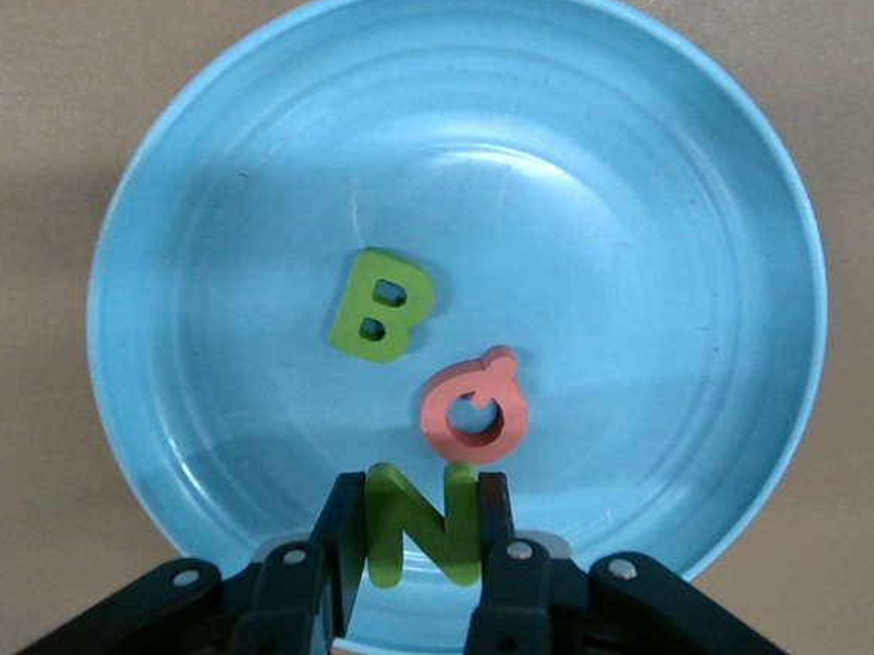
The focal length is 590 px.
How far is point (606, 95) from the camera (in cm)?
15.6
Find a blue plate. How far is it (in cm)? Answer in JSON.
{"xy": [505, 130], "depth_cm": 16.3}
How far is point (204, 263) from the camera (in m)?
0.165
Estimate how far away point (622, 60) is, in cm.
14.8
